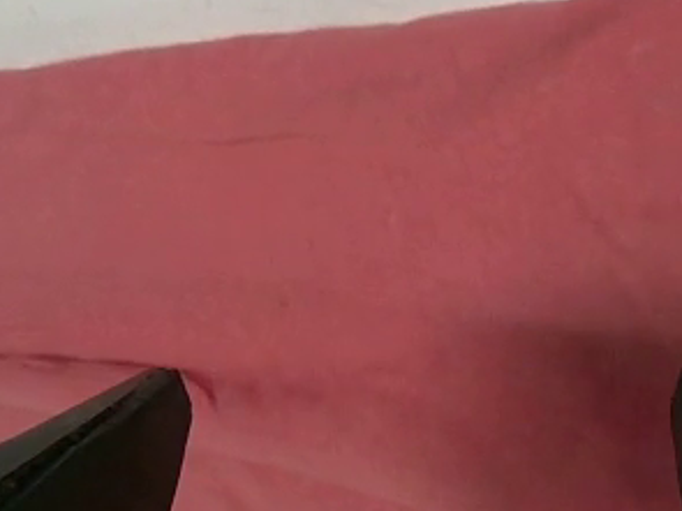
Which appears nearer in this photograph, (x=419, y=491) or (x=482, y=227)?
(x=482, y=227)

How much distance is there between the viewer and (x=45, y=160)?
0.33 metres

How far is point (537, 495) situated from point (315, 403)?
2.86 inches

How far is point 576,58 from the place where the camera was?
0.638ft

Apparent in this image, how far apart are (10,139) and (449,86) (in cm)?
18.7

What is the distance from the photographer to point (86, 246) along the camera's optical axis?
12.56 inches

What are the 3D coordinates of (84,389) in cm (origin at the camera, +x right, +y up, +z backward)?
(-8.7, -4.6, -32.4)

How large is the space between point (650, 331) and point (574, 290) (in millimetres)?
20

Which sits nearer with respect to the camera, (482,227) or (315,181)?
(482,227)

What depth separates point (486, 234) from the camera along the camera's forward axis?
0.22 meters

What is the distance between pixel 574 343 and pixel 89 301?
17.9 centimetres

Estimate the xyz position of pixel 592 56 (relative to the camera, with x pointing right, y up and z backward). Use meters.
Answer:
(0.055, 0.043, -0.192)

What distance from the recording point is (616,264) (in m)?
0.20

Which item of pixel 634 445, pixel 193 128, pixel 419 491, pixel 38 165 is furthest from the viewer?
pixel 38 165

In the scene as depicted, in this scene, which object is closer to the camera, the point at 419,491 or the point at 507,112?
the point at 507,112

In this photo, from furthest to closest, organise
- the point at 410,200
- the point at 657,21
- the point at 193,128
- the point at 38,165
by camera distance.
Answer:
the point at 38,165
the point at 193,128
the point at 410,200
the point at 657,21

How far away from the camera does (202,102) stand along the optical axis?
26.6cm

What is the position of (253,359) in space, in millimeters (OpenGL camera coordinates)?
(-25, -31, -275)

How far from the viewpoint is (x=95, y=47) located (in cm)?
29.9

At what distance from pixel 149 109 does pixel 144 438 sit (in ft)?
0.55

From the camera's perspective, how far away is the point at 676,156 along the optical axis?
0.606 ft

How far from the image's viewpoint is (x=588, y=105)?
19.5 centimetres

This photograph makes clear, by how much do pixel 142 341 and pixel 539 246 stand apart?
14.9 centimetres
